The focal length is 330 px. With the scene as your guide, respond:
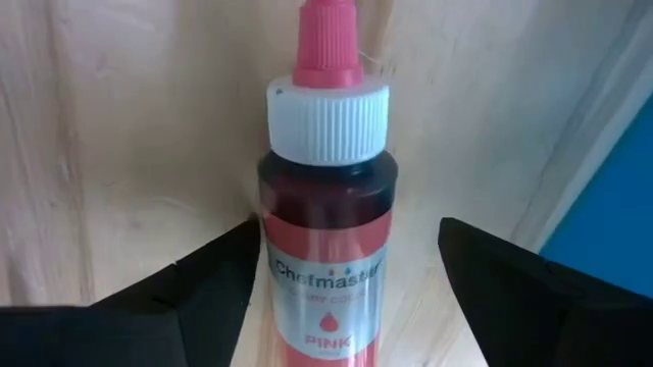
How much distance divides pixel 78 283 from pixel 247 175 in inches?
2.59

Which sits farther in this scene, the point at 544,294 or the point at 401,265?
the point at 401,265

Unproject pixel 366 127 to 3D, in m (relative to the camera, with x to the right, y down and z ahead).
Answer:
(0.009, -0.012, 0.072)

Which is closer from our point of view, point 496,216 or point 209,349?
point 209,349

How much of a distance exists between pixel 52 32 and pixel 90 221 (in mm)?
52

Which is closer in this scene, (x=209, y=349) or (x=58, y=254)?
(x=209, y=349)

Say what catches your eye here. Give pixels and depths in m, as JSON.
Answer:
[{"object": "pink food-colouring bottle", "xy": [324, 236], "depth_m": 0.079}]

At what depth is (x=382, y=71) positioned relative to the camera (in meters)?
0.098

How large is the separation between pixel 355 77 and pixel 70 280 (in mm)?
108

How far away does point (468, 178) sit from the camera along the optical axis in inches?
4.97

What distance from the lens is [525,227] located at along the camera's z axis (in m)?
0.149

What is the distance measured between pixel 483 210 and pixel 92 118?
0.454ft

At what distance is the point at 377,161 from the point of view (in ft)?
0.264

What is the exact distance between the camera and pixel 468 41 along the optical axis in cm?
10.0

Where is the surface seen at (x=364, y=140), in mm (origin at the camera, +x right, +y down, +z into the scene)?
(9, -9, 73)

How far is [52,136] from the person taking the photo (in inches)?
3.32

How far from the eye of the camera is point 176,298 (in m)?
0.061

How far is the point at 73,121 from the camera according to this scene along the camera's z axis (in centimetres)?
8.4
